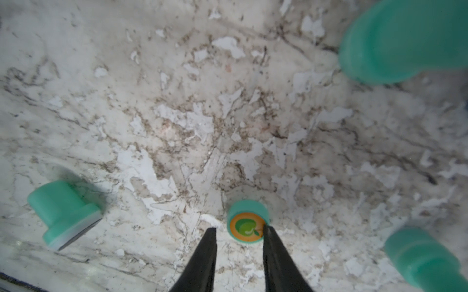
<question>Exercise: find the lateral displacement from the fingertips to the green tube at x=408, y=37.</question>
<answer>Right 47mm</answer>
